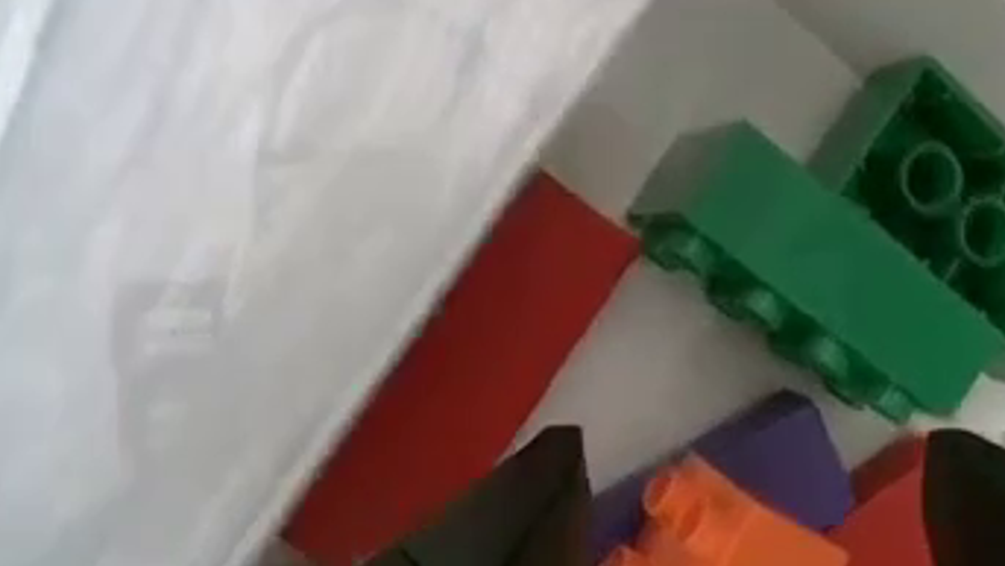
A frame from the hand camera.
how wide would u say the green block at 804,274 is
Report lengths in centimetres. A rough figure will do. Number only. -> 3
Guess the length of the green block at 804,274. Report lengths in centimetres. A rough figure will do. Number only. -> 7
